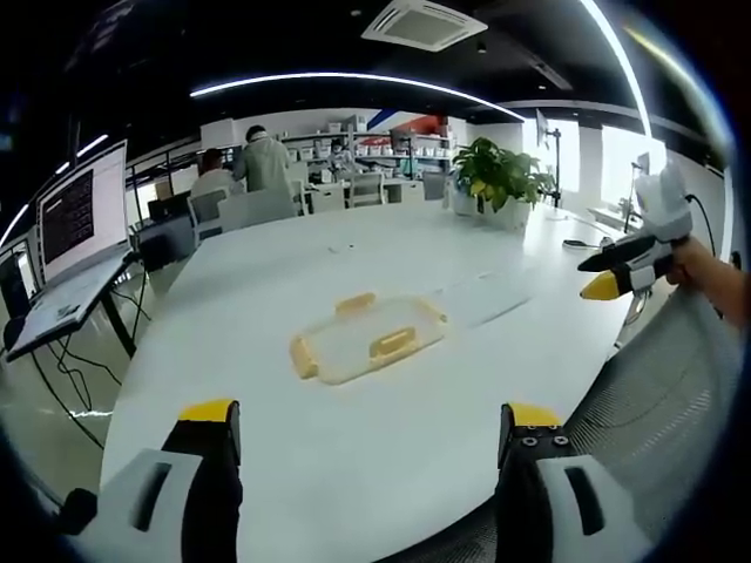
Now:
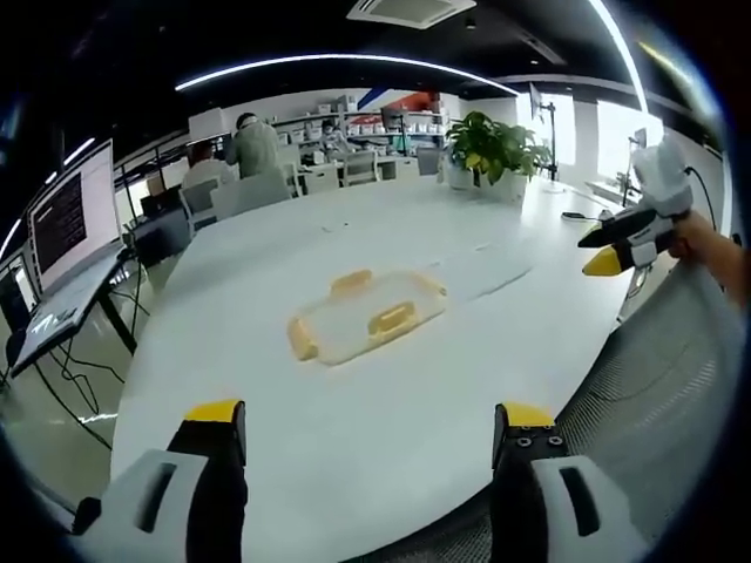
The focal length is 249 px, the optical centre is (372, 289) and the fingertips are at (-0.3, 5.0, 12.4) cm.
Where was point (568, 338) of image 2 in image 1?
[566, 364]
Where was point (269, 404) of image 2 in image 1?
[269, 417]
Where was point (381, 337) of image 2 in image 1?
[381, 360]
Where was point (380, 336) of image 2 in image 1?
[380, 359]
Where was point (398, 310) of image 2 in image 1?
[399, 335]
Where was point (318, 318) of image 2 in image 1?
[321, 338]
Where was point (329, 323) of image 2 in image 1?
[331, 344]
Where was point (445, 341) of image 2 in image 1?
[444, 367]
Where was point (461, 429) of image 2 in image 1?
[461, 449]
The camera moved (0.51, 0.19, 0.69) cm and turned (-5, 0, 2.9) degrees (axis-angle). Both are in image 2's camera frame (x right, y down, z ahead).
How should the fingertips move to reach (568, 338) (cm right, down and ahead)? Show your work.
Same point in image 1: (566, 364)
Lens distortion: too large to triangulate
Depth ≈ 23.1 cm
Right of the camera ≈ 24.1 cm
Down from the camera ≈ 6.0 cm
From the fingertips = (right, down, depth) - fingertips = (24.1, 6.0, 23.1) - (-0.3, 5.0, 12.4) = (24.4, 1.0, 10.7) cm
Between the fingers? no
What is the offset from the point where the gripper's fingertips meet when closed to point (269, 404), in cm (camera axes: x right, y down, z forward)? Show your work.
Same point in image 1: (269, 417)
Lens distortion: too large to triangulate
Depth ≈ 21.1 cm
Right of the camera ≈ -10.2 cm
Down from the camera ≈ 11.2 cm
From the fingertips = (right, down, depth) - fingertips = (-10.2, 11.2, 21.1) - (-0.3, 5.0, 12.4) = (-9.9, 6.2, 8.7) cm
Between the fingers? no
